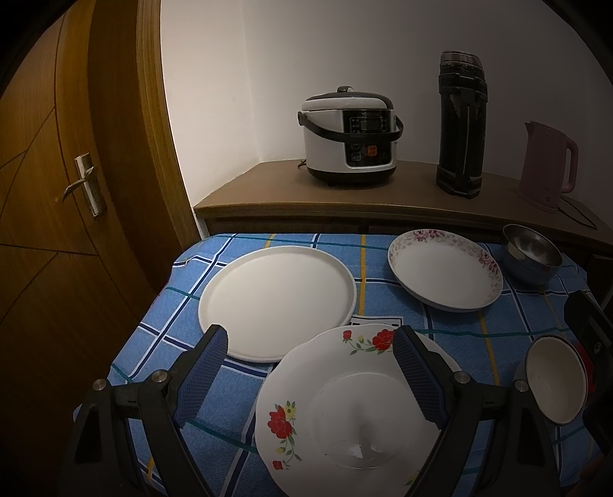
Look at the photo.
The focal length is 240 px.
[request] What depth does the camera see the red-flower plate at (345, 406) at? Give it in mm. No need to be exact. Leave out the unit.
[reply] 177
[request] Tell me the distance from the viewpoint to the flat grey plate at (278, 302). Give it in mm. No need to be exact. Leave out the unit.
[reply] 289
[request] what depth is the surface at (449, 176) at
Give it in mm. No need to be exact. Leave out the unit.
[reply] 415
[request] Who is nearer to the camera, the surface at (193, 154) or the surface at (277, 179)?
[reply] surface at (193, 154)
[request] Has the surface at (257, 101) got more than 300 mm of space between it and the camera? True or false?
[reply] true
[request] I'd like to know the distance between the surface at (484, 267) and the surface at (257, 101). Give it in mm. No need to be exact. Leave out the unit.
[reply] 803
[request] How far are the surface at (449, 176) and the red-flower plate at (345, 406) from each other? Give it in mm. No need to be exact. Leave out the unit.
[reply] 474
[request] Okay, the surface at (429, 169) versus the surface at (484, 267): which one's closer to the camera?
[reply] surface at (484, 267)
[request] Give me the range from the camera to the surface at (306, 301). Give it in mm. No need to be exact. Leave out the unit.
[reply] 286
